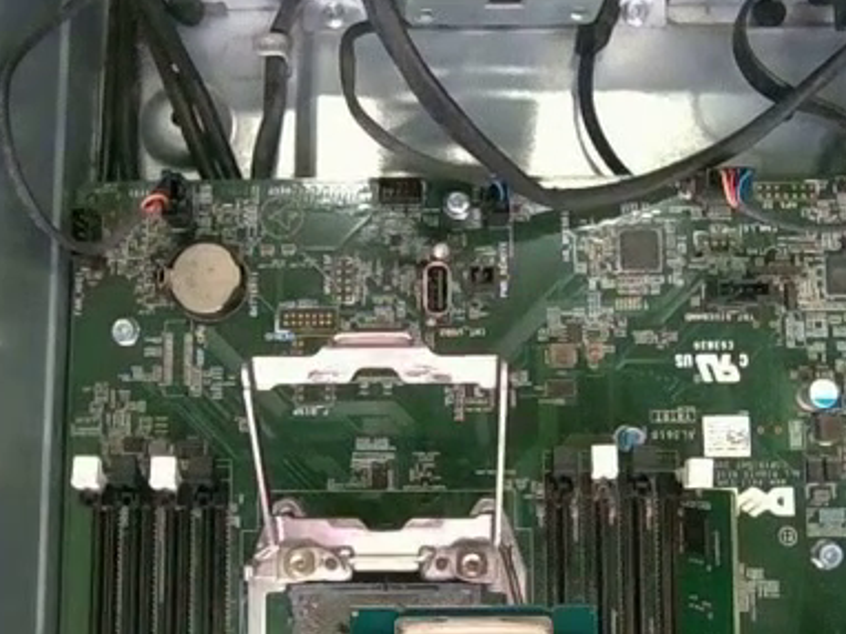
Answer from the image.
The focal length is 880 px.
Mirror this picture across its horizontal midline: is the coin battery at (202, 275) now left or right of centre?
left
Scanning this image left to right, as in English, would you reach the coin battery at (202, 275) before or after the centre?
before
